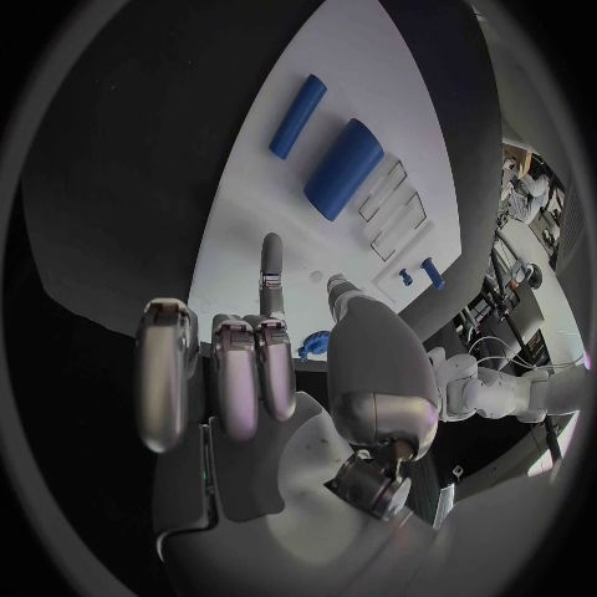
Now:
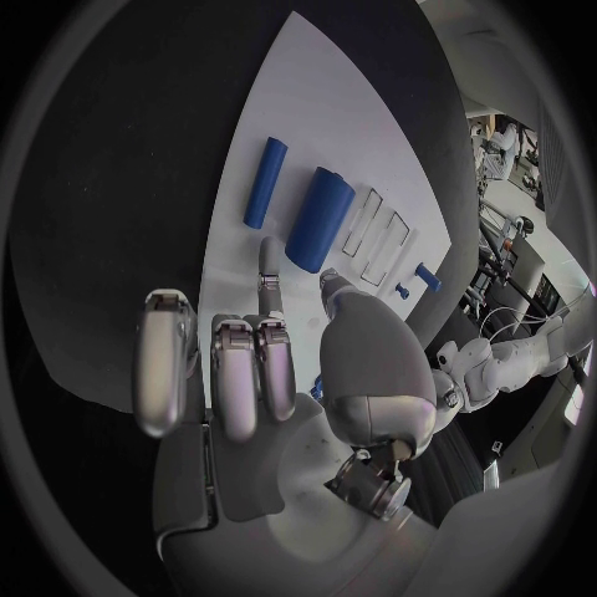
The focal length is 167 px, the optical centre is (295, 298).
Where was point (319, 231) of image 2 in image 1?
[342, 178]
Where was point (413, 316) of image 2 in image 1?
[411, 308]
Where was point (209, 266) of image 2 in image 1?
[225, 186]
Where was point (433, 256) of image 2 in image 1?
[442, 257]
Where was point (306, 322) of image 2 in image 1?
[309, 274]
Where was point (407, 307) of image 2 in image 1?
[407, 296]
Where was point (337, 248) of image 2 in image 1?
[354, 207]
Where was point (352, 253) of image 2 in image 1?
[367, 217]
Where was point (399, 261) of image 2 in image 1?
[410, 246]
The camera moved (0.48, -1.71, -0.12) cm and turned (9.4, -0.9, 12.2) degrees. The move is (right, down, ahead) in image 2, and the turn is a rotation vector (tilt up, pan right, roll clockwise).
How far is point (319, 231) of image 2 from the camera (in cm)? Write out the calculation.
Same point in image 1: (342, 178)
Lens distortion: too large to triangulate
Depth ≈ 11.1 cm
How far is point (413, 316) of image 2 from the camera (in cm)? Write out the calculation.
Same point in image 1: (411, 308)
Lens distortion: too large to triangulate
Depth ≈ 33.8 cm
